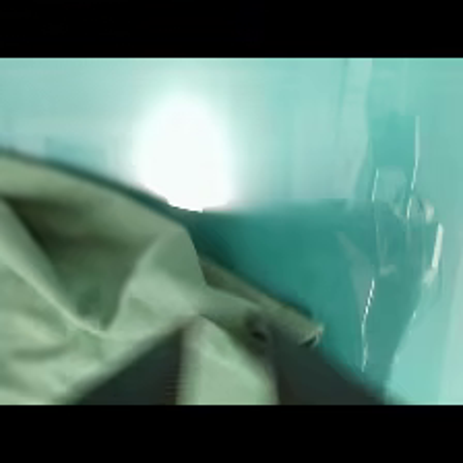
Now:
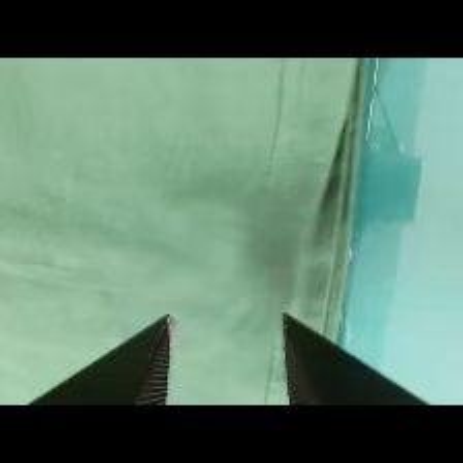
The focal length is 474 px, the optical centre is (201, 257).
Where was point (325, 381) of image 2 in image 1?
on the gripper
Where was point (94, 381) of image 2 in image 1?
on the gripper
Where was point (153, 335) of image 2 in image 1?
on the gripper
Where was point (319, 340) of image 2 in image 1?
on the gripper
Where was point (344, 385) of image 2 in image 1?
on the gripper
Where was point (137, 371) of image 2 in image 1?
on the gripper
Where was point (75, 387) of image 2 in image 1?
on the gripper
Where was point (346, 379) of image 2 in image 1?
on the gripper
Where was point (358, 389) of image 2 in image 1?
on the gripper
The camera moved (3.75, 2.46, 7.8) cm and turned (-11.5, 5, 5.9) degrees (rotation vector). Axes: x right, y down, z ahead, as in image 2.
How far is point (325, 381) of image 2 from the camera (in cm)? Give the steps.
In image 1: it moves with the camera, so can't triangulate
Estimated depth ≈ 12.8 cm
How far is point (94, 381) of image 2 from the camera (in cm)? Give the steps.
In image 1: it moves with the camera, so can't triangulate
Estimated depth ≈ 11.4 cm
